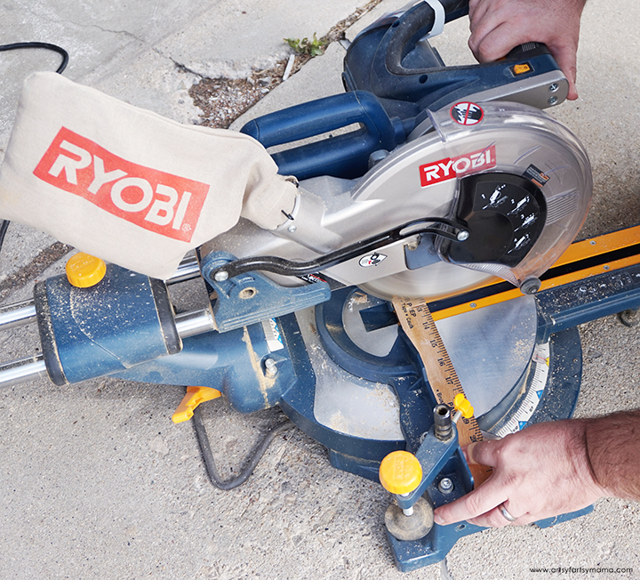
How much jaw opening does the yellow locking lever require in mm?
25 mm

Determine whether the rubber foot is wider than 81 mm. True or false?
false

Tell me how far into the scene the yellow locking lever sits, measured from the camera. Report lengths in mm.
1144 mm

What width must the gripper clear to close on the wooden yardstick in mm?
32 mm

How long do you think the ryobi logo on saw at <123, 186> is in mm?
153 mm

